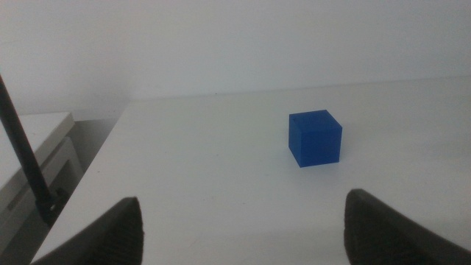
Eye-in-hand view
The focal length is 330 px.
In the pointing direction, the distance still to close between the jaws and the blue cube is 271 millimetres.
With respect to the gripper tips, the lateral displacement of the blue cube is 90 millimetres to the right.
